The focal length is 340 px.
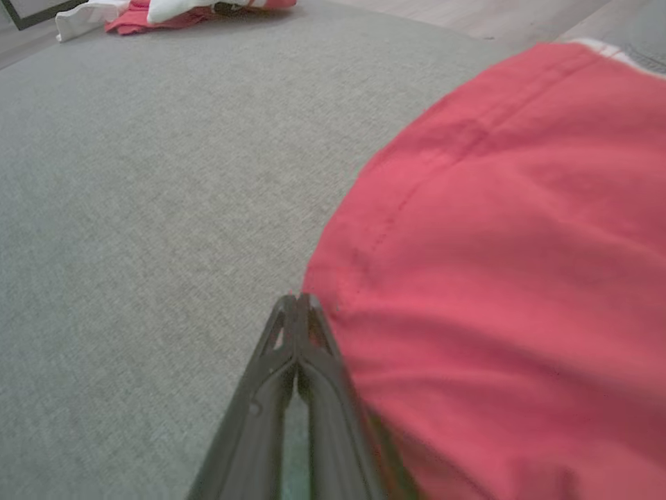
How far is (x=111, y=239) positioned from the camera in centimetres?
14.4

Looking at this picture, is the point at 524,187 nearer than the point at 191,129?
Yes

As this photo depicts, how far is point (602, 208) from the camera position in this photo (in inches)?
3.55

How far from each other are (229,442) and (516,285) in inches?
2.98

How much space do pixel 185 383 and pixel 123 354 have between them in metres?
0.028

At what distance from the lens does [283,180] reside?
0.160m

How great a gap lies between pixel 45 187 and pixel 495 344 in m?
0.223

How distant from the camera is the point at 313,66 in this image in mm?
234

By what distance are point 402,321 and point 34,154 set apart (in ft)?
0.789

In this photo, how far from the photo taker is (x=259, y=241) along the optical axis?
0.138 meters

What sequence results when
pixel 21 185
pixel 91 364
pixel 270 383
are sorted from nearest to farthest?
pixel 270 383
pixel 91 364
pixel 21 185

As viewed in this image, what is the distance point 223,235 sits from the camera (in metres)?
0.141

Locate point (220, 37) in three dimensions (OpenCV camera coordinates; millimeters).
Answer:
(-92, -173, 280)

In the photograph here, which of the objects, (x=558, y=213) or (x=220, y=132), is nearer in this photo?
(x=558, y=213)

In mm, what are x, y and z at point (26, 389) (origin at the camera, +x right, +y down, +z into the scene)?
(-112, 51, 107)

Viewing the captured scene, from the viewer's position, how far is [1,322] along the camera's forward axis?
12.5 cm

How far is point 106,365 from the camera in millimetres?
110

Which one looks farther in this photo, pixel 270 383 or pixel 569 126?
pixel 569 126

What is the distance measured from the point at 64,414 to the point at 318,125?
17.0 centimetres

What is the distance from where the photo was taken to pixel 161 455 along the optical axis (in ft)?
0.303

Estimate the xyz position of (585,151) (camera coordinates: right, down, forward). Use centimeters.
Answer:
(6.7, -2.6, 10.0)

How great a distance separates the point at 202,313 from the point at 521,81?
128 millimetres

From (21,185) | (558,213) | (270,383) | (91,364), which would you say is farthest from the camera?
(21,185)
